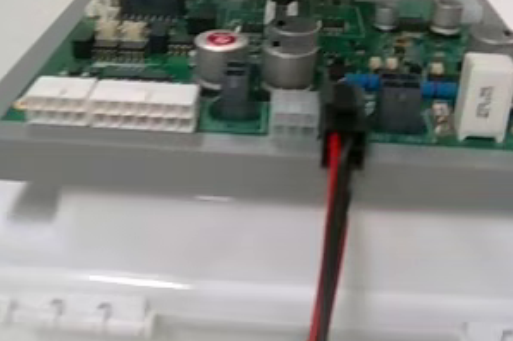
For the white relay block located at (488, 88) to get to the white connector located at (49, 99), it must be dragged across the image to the left.
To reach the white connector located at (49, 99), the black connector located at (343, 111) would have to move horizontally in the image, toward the left.
